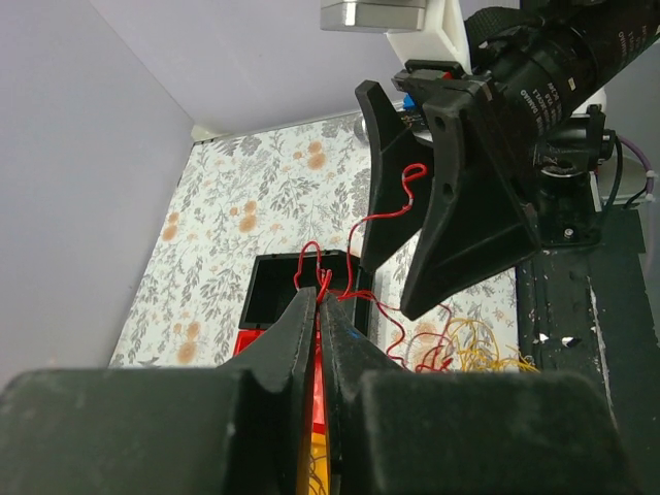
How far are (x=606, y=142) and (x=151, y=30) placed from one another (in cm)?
80.9

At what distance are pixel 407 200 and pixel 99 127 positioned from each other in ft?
2.397

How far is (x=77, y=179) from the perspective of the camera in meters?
0.727

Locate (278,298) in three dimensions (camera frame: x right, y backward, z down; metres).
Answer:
(-0.070, -0.662, 0.077)

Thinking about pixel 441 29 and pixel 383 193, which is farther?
pixel 383 193

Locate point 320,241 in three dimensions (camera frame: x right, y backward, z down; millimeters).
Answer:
(-3, -700, -16)

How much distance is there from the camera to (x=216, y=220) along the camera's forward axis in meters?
0.833

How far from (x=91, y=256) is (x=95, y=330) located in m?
0.138

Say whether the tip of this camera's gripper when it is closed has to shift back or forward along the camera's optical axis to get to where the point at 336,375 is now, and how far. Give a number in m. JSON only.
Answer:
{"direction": "back", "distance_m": 0.075}

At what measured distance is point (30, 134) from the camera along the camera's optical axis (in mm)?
653

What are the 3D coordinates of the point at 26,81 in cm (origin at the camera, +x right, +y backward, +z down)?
(-48.1, -64.9, -27.5)

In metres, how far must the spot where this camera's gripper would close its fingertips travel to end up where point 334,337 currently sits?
0.053

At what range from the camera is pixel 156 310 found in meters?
0.777

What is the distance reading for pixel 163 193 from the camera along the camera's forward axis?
0.921m

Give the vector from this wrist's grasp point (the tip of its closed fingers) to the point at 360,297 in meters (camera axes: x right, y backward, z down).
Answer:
(0.056, -0.422, 0.047)

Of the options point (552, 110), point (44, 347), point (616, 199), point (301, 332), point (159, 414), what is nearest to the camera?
point (159, 414)

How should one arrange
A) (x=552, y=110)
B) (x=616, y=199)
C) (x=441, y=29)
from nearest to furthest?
(x=441, y=29) → (x=552, y=110) → (x=616, y=199)

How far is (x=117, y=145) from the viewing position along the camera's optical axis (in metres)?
0.811

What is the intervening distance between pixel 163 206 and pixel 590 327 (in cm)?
83.4

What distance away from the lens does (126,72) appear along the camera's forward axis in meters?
0.839

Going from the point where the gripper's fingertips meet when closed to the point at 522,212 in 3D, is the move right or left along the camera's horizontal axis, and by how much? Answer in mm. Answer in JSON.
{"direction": "right", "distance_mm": 100}

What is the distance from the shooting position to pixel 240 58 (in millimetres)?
802

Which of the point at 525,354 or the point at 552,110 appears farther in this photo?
the point at 525,354

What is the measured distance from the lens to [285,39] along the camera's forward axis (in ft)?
2.434

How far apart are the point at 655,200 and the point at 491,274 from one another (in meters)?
0.454

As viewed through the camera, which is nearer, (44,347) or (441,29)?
(441,29)

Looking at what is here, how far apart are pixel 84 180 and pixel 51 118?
11.5 centimetres
